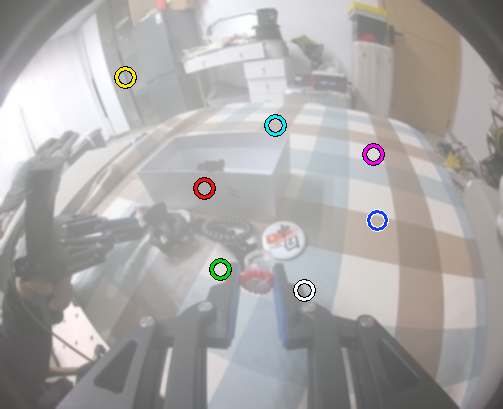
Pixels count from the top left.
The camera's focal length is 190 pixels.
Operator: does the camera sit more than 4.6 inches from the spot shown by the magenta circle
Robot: yes
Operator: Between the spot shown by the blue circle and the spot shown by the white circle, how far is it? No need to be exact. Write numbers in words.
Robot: five inches
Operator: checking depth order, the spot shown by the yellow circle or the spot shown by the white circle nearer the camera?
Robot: the spot shown by the white circle
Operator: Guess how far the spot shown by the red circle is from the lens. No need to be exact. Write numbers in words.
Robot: eight inches
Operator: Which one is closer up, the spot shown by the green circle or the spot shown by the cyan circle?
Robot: the spot shown by the green circle
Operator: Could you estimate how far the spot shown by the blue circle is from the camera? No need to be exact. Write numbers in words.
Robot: eight inches
